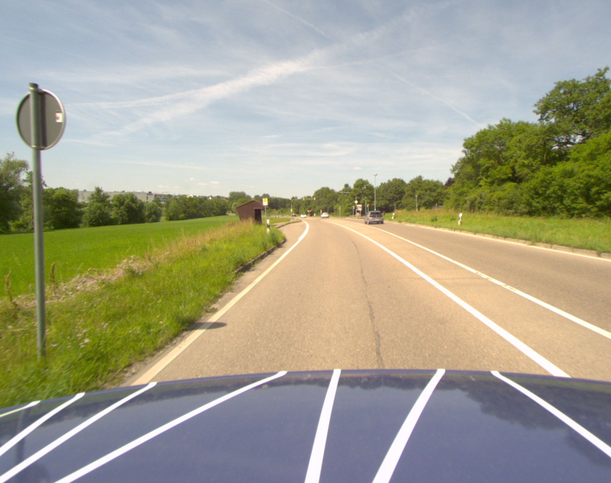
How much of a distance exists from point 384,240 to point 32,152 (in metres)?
14.6

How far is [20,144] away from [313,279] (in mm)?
5780

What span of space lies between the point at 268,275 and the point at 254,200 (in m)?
27.2

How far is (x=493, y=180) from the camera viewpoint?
109 ft

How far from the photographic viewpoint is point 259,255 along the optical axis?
11.0 metres

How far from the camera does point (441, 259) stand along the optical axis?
9.48 meters

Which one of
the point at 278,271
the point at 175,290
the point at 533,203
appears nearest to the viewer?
the point at 175,290

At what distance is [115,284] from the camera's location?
7614 mm

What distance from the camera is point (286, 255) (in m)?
12.2

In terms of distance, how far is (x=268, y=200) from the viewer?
103ft

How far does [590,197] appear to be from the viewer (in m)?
16.4

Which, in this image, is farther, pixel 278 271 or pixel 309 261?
pixel 309 261

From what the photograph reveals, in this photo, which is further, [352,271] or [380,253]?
[380,253]

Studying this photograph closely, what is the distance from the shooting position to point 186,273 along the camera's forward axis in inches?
307

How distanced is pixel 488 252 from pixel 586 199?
39.2 ft

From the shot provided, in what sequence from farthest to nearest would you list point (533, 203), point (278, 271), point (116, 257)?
1. point (533, 203)
2. point (116, 257)
3. point (278, 271)

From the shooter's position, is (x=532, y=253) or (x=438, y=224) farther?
(x=438, y=224)

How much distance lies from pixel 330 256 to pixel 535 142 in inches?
885

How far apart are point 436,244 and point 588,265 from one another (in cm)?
625

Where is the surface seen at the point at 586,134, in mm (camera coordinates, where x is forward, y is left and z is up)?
(23121, -24034, 9004)

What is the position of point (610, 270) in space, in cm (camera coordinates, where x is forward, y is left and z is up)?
(664, -728, -70)

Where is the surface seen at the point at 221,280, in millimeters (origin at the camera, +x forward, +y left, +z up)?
(7212, 1811, -833)

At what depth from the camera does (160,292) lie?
6.36 meters
